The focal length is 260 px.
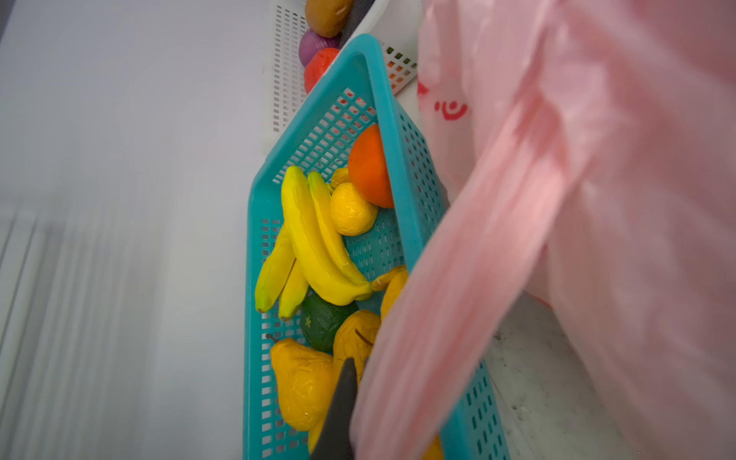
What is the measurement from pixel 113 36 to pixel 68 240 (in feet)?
0.783

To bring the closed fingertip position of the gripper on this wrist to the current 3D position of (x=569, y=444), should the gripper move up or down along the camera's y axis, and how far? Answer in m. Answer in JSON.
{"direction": "down", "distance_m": 0.073}

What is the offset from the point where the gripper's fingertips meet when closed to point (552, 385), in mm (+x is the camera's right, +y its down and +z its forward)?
(125, 45, 74)

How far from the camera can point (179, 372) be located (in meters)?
0.307

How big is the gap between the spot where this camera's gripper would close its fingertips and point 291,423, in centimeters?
21.1

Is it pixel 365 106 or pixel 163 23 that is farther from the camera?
pixel 163 23

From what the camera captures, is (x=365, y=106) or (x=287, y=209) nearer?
(x=365, y=106)

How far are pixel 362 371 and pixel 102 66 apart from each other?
0.439m

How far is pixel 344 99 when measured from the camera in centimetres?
24.0

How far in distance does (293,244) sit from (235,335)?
163 mm

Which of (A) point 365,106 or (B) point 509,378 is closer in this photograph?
(B) point 509,378

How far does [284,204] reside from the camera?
0.290 meters

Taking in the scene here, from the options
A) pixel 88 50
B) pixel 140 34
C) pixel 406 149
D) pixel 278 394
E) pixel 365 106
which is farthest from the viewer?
pixel 140 34

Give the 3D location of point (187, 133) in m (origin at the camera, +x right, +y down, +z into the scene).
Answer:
(-0.238, -0.119, 0.354)

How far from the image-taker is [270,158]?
0.315 metres

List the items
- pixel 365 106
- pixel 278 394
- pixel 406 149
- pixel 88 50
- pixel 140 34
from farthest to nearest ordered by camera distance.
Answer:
pixel 140 34 → pixel 88 50 → pixel 278 394 → pixel 365 106 → pixel 406 149

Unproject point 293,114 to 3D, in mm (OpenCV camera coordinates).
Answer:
(-104, -162, 398)

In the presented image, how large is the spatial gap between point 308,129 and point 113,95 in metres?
0.249

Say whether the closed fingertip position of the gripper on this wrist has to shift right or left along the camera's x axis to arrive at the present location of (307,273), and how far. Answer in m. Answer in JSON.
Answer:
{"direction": "left", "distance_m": 0.058}

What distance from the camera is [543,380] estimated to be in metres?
0.172

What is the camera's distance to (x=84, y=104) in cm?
29.0

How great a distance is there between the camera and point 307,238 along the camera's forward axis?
28.7 cm

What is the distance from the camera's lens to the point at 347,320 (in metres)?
0.258

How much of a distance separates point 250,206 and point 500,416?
338 millimetres

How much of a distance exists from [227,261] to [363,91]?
276mm

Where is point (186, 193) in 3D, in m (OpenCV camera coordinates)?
(-0.230, -0.042, 0.341)

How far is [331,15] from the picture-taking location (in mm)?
340
